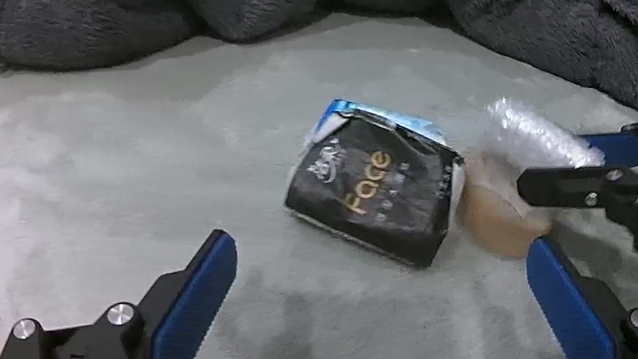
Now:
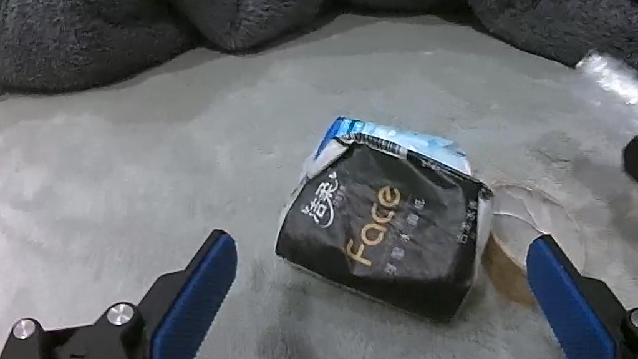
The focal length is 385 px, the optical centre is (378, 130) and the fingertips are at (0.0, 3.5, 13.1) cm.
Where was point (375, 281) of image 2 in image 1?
[368, 228]
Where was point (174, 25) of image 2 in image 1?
[181, 15]
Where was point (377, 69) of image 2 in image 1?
[368, 63]
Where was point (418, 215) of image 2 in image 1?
[404, 174]
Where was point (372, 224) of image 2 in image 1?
[366, 181]
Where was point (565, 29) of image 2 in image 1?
[536, 34]
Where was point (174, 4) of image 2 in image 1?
out of view
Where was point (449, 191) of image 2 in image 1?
[430, 157]
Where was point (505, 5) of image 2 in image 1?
[483, 11]
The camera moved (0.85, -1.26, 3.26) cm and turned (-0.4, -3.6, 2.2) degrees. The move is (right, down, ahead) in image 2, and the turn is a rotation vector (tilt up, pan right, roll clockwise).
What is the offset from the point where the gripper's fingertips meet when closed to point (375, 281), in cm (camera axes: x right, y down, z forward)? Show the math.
Same point in image 1: (368, 228)
Lens distortion: too large to triangulate
Depth ≈ 12.9 cm
Right of the camera ≈ -0.1 cm
Down from the camera ≈ 5.4 cm
From the fingertips = (right, down, depth) − fingertips = (-0.1, 5.4, 12.9) − (0.0, 3.5, 13.1) = (-0.1, 1.9, -0.2) cm
Would closing now pinch that exact spot? no
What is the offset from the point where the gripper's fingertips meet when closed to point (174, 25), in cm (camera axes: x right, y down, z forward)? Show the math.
Same point in image 1: (181, 15)
Lens distortion: noticeable, but triangulation still works here
Corrected for the turn = (181, 15) rotated by (0.4, 3.6, -2.2) degrees = (206, 23)
Disparity in x = 206 − 174 = 32 px
Pixels from centre = 206 − 378 = -172 px
Depth = (focal length × move right − pixels from centre × move ahead) ÷ disparity = (385 × 0.85 − (-172) × 3.26) ÷ 32 = (327.25 − (-560.72)) ÷ 32 = 887.97 ÷ 32 = 27.7 cm
Right of the camera ≈ -16.9 cm
Down from the camera ≈ -8.6 cm
From the fingertips = (right, down, depth) − fingertips = (-16.9, -8.6, 27.7) − (0.0, 3.5, 13.1) = (-16.9, -12.1, 14.6) cm
Would closing now pinch that exact spot? no
